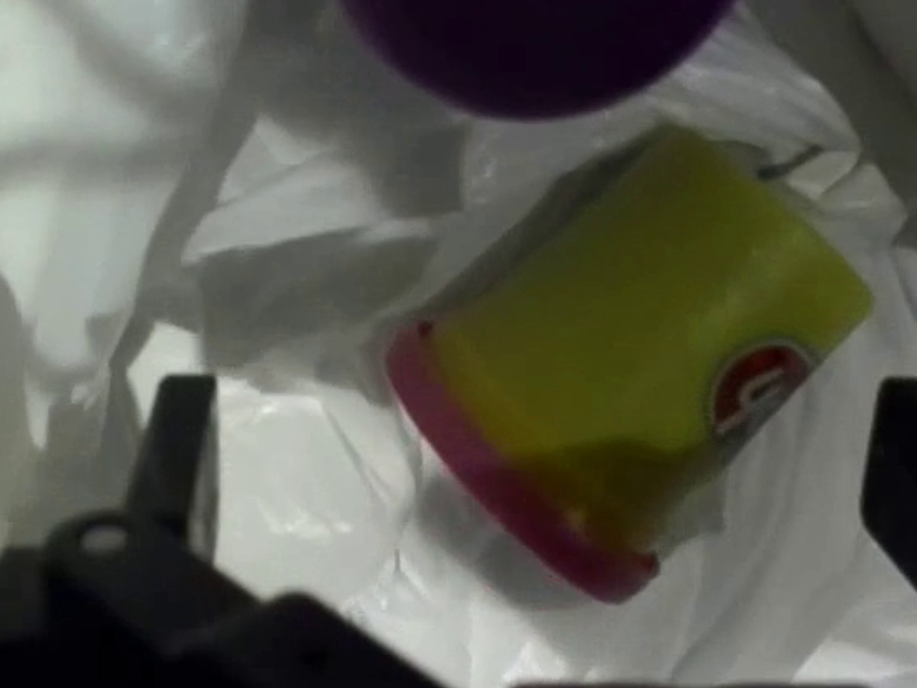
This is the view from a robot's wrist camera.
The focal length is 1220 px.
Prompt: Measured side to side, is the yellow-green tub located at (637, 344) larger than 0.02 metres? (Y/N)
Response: Y

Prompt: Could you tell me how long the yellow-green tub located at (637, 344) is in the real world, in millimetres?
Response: about 56 millimetres

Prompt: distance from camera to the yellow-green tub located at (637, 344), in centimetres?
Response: about 16.0 centimetres

